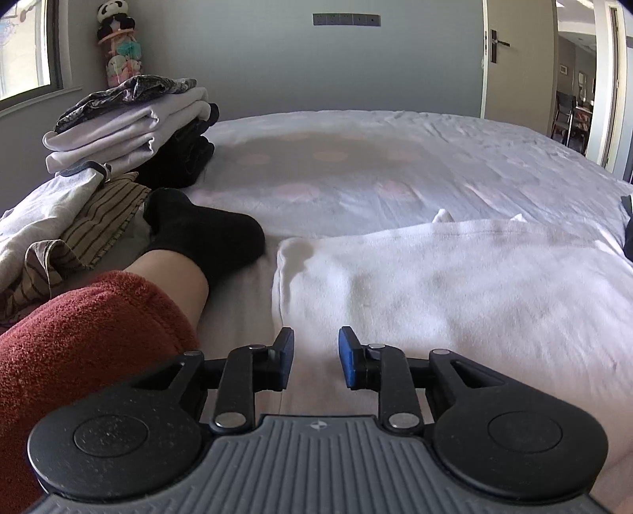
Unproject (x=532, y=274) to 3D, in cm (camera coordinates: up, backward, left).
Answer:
(-1.1, -25.6, -22.9)

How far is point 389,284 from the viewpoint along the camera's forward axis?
0.260m

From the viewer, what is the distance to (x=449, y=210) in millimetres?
381

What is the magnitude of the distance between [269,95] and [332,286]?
1869 millimetres

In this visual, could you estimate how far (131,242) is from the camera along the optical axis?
0.314 metres

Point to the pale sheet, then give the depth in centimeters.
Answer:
[356,158], 54.8 centimeters

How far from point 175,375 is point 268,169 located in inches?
19.40

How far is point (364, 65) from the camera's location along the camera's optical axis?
5.272ft

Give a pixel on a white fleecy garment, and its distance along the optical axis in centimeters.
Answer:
(455, 285), 25.4 centimeters

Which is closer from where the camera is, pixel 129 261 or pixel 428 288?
pixel 428 288

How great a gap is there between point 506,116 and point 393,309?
2279 millimetres

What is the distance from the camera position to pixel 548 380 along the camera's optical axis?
0.534 feet

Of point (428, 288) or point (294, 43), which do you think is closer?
point (428, 288)

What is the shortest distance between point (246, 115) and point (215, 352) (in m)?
1.936

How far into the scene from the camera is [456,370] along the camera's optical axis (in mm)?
85

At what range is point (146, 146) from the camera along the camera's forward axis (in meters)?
0.372

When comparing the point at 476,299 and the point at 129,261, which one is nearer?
the point at 476,299

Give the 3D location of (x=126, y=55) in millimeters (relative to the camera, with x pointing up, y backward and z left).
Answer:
(1373, -1251, 1273)

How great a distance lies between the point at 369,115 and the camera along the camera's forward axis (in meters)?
0.990
